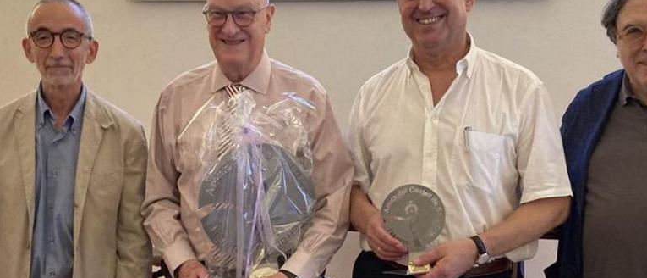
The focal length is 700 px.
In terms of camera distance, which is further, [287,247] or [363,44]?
[363,44]

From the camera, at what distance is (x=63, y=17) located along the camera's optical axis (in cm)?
195

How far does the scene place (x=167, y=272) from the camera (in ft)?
7.73

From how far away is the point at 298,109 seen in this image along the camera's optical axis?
6.26 feet

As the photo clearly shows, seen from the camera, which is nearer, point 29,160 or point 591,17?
point 29,160

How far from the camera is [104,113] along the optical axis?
2.04 m

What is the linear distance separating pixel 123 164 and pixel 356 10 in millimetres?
2563

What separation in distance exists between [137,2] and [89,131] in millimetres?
2661

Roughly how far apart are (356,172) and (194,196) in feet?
1.54

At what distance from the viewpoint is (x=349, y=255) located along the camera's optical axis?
14.4 feet

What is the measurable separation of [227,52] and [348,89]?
252 centimetres

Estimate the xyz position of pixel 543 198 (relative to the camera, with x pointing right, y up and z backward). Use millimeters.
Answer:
(570, -156, -1878)

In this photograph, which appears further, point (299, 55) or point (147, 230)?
point (299, 55)

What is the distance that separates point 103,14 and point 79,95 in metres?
2.64

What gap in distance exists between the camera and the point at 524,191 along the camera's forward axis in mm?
1885

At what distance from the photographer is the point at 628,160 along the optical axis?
1.88 meters

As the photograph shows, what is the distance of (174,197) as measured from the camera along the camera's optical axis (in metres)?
2.00

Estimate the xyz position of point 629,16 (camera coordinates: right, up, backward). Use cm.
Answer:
(78, 31, -188)

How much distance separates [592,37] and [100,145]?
125 inches

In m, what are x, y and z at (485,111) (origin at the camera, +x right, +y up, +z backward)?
(0.42, 0.07, -1.90)

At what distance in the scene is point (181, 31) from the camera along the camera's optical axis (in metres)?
4.47
